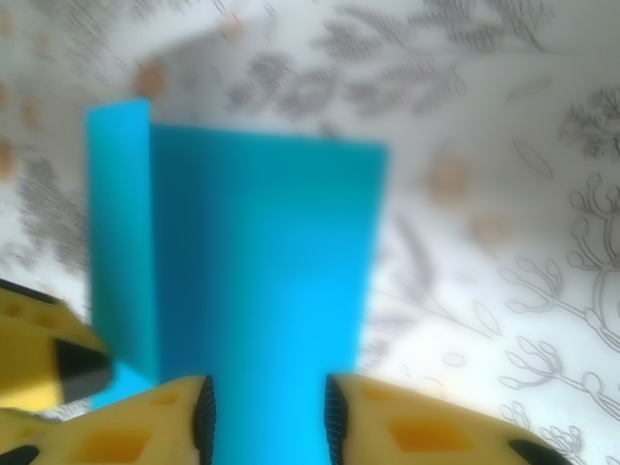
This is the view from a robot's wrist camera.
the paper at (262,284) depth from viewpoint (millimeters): 173
